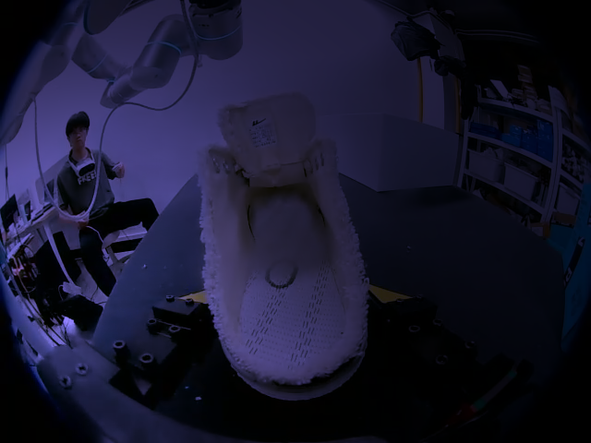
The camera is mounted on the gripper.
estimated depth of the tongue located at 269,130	15.2 centimeters
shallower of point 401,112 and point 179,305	Point 179,305
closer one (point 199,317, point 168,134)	Point 199,317
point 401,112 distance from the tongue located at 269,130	195.1 centimeters
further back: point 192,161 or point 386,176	Point 192,161
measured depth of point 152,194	134.1 centimeters
